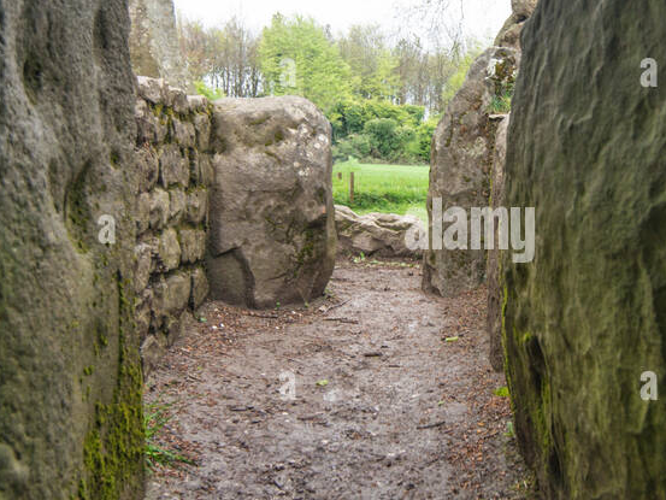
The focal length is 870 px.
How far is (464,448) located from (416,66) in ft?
123

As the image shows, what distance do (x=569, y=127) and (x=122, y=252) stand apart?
1.96 metres

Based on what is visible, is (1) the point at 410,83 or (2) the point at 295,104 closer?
(2) the point at 295,104

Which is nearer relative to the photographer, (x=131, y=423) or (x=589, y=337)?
(x=589, y=337)

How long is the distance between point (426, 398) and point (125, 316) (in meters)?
3.08

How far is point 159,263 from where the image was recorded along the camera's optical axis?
737 centimetres

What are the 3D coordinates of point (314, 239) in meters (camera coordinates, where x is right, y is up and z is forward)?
(-0.17, 0.11, 9.68)

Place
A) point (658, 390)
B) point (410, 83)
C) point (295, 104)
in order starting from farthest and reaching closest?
point (410, 83) → point (295, 104) → point (658, 390)

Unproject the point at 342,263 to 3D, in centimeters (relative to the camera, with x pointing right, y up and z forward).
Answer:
(18, -21, 1326)

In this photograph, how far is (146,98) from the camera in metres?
7.30

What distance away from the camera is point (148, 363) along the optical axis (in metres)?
6.67

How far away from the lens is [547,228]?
3.65 metres

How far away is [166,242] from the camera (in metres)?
7.61

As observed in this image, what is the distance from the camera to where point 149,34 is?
1060 centimetres

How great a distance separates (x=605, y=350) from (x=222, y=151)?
667 centimetres

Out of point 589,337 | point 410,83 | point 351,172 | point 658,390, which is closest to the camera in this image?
point 658,390

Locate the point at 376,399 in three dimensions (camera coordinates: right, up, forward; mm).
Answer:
(339, -1133, 6573)

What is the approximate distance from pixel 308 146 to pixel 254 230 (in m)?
1.14

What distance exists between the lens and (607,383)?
2.98 m

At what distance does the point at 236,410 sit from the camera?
20.3 feet

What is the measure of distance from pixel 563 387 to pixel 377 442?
228 cm

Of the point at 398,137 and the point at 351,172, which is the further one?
the point at 398,137

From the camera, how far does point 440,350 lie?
25.9 feet
